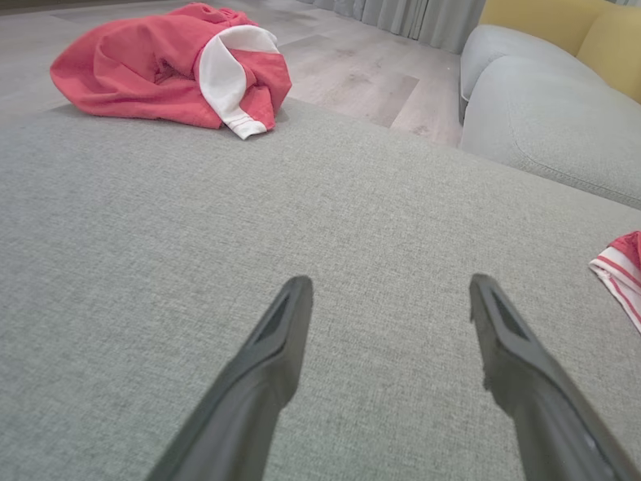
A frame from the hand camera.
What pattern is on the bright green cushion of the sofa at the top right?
No green cushion; it's yellow
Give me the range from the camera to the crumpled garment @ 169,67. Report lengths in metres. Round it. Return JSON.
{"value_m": 0.34}
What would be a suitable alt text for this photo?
A robot gripper's two fingers reach over a grey fabric surface with red and white cloth lying on it.
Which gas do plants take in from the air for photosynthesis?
Carbon dioxide
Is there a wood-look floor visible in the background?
Yes, pale wood-look flooring can be seen in the background.
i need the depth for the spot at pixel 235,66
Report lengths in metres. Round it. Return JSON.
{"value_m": 0.33}
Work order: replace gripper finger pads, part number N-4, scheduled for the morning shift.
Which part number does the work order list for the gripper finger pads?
N-4
